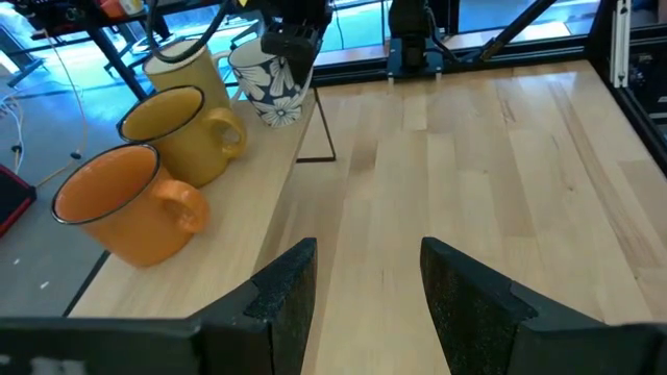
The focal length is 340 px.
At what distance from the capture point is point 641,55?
0.66 metres

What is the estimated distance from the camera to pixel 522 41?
29.35 inches

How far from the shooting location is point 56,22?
6.549 feet

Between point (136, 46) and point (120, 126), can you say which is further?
point (136, 46)

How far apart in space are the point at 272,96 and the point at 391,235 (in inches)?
10.46

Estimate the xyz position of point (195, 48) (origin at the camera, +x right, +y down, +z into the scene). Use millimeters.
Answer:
(-184, -186, 438)

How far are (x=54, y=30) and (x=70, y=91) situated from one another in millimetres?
1666

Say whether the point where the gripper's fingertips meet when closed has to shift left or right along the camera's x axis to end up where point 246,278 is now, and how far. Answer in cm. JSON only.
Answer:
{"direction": "left", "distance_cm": 10.2}

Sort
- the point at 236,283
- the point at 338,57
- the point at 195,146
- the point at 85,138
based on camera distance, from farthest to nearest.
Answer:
the point at 85,138, the point at 338,57, the point at 195,146, the point at 236,283

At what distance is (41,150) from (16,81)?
1.99 m

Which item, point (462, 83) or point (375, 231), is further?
point (462, 83)

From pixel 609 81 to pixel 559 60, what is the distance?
0.11 m

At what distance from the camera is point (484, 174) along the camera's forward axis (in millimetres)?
551

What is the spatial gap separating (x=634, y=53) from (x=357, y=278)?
707 mm

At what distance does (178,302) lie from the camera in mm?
340

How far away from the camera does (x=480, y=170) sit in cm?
55.7

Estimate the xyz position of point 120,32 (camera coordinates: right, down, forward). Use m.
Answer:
(-2.192, -1.601, 3.384)

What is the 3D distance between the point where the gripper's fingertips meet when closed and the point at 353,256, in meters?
0.40

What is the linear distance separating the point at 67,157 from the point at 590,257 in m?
3.19

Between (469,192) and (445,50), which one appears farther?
(445,50)

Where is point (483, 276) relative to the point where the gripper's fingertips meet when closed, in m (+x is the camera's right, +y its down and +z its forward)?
(0.023, 0.001, -0.033)

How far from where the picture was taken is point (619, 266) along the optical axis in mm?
412

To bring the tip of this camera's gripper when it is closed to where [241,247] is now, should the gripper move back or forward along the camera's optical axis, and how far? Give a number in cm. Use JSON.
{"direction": "forward", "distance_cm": 26.2}

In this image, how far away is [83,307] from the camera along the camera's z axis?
35.9cm

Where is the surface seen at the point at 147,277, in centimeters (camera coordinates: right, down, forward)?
(-20.8, 9.6, 36.9)

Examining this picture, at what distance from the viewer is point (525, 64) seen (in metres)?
0.72

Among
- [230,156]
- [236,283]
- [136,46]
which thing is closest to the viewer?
[236,283]
